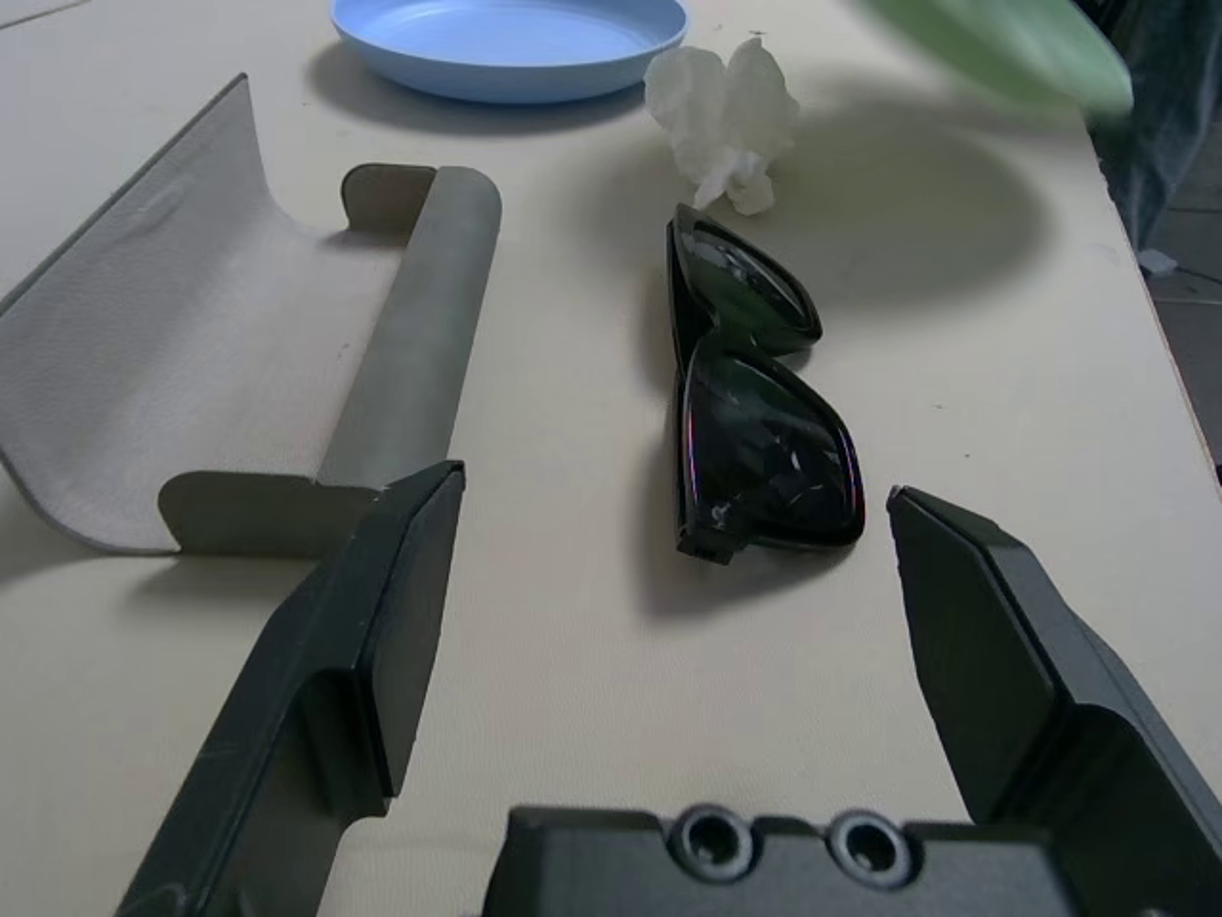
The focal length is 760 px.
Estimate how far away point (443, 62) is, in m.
0.32
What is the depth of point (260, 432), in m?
0.20
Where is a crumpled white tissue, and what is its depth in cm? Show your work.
Pixel: (726, 117)
Opposite edges: (672, 151), (792, 95)
Size in the image = sqrt((792 - 672)^2 + (151 - 95)^2) = 132 px
Actual size ≈ 5.2 cm
Depth = focal length * actual size / size in the image = 760 * 5.2 / 132 = 29.9 cm
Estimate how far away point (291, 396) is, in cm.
21.1
